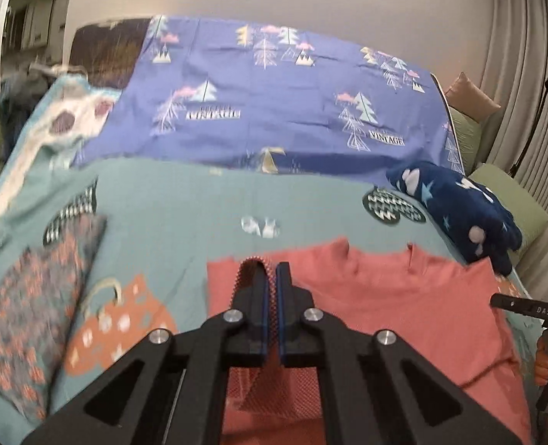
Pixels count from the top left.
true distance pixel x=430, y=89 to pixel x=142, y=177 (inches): 51.8
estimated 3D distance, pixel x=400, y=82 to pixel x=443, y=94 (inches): 13.2
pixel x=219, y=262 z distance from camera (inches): 8.2
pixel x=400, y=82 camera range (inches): 33.6
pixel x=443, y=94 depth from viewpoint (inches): 35.4
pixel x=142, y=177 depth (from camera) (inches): 14.4
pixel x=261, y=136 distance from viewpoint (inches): 23.0
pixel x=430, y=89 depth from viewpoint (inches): 34.8
